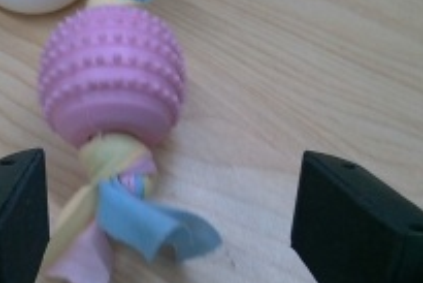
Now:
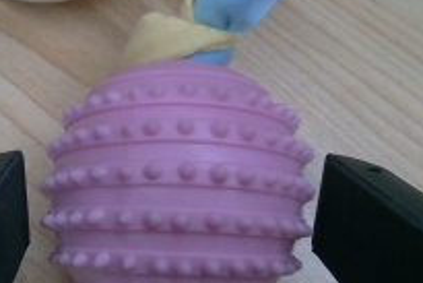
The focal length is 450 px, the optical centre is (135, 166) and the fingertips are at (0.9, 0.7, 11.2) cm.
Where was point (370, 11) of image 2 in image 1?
[246, 4]
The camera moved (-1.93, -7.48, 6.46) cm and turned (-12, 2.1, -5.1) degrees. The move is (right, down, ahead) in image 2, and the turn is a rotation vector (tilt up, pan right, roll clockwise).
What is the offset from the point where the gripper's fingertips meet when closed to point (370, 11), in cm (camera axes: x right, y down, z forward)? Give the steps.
Same point in image 1: (246, 4)
Lens distortion: small
With the camera's turn undone = (246, 4) rotated by (12, -2.1, 5.1) degrees = (259, -99)
Shift in x = 259 − 370 = -111 px
Pixels from centre = 259 − 135 = 124 px
Depth = (focal length × move right − pixels from centre × move ahead) ÷ shift = (450 × (-1.93) − 124 × 6.46) ÷ (-111) = (-868.5 − 801.04) ÷ (-111) = -1669.54 ÷ (-111) = 15.0 cm
Right of the camera = (x − centre x) × depth ÷ focal length = (370 − 135) × 15.0 ÷ 450 = 7.8 cm
Down from the camera = (y − centre y) × depth ÷ focal length = (11 − 166) × 15.0 ÷ 450 = -5.2 cm
Offset = (right, down, depth) − fingertips = (7.8, -5.2, 15.0) − (0.9, 0.7, 11.2) = (6.9, -5.9, 3.8) cm
Is that point where the fingertips would close? no
